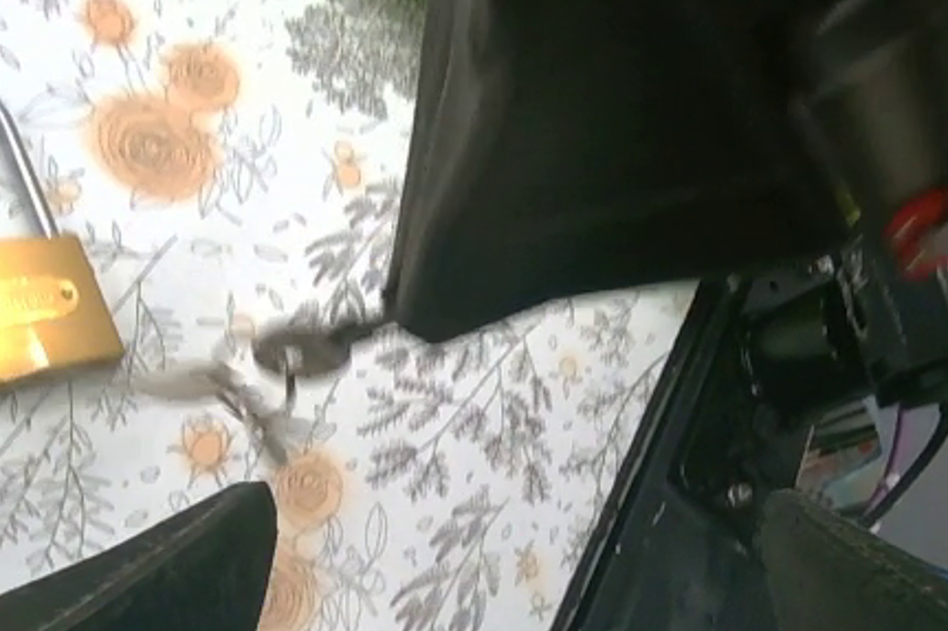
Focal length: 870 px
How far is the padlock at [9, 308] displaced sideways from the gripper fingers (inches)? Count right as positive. -6.2
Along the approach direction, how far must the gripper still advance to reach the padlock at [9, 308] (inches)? 4.3
